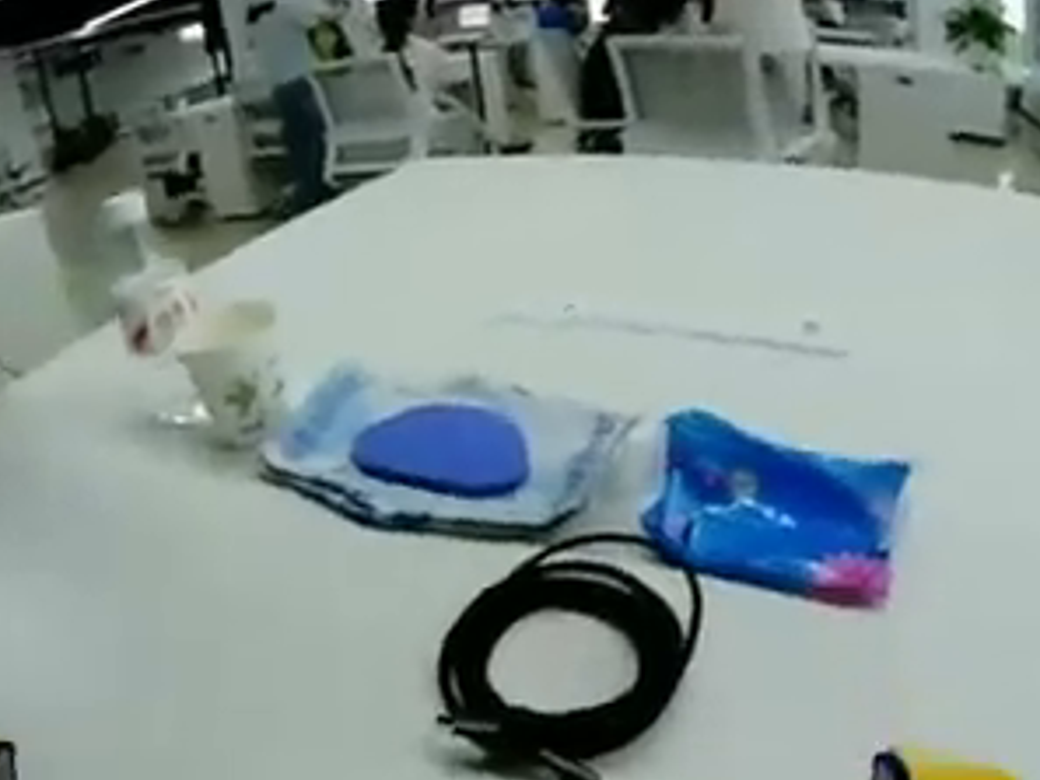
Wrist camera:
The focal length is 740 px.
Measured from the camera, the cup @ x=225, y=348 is 45.2cm away.
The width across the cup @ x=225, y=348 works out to 5.8cm.
